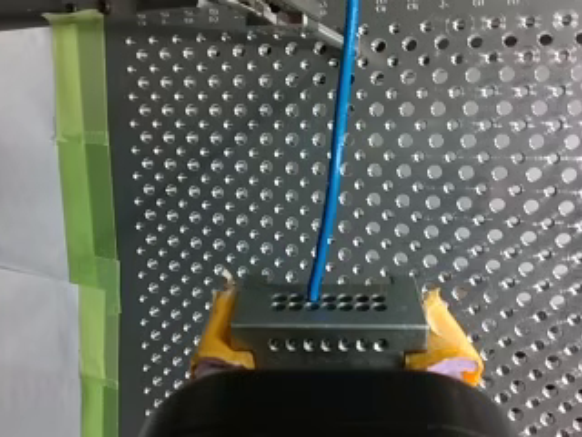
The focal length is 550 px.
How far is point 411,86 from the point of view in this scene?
352 mm

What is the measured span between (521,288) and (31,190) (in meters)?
0.399

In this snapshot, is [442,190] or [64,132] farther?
[64,132]

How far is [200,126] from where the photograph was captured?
413 mm

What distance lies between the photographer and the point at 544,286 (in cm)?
34.3

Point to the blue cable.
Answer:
[335,164]

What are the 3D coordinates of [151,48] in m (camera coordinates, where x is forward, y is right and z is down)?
(0.418, -0.103, -0.126)

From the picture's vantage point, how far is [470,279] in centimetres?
35.7

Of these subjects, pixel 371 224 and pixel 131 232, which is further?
pixel 131 232

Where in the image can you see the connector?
(328, 317)

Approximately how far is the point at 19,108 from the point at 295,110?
0.809ft

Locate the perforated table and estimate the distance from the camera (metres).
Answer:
(522, 182), 0.336 metres

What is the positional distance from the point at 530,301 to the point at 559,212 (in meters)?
0.060

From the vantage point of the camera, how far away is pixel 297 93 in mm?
382

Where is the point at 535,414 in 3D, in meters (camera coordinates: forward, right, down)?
(0.354, 0.162, 0.130)

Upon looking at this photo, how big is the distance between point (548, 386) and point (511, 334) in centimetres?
4.2

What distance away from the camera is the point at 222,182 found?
413 millimetres

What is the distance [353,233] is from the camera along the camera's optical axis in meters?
0.381

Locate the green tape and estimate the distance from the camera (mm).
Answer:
[88, 182], 458 mm

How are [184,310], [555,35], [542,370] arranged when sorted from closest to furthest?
[555,35], [542,370], [184,310]

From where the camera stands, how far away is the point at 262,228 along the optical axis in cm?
40.7
